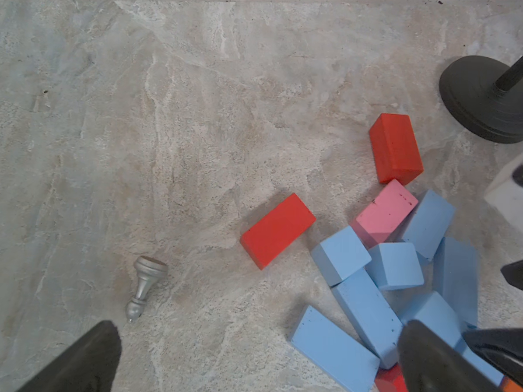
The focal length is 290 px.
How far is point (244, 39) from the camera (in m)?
0.347
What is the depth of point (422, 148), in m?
0.302
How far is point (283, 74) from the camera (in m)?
0.328
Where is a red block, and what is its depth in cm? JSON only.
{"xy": [288, 221], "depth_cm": 23.9}
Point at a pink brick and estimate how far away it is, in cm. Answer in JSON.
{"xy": [381, 217], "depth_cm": 25.0}
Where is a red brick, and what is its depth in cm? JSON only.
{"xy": [390, 381], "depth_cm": 19.0}
